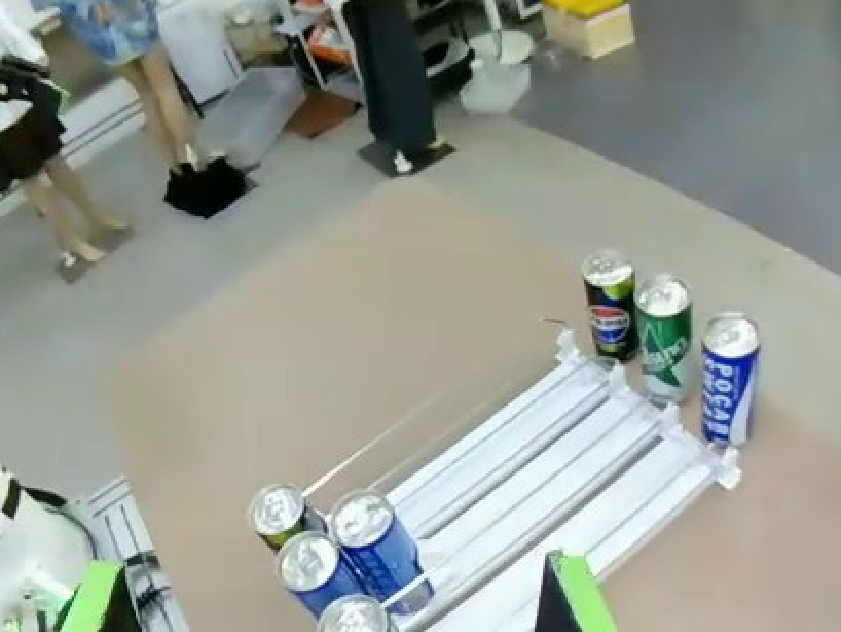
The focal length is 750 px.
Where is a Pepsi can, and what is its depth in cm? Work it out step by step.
Position in the image: (315, 571)
Edge pixels: (288, 589), (343, 556)
Size in pixels = √((343 − 288)² + (589 − 556)²) = 64 px
Physical size ≈ 4.9 cm
Depth = focal length × physical size ÷ size in pixels = 750 × 4.9 ÷ 64 = 57.4 cm
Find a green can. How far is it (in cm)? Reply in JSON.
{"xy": [663, 299], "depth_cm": 62.2}
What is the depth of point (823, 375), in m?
1.57
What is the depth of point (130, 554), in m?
0.99
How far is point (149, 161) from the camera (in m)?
3.79
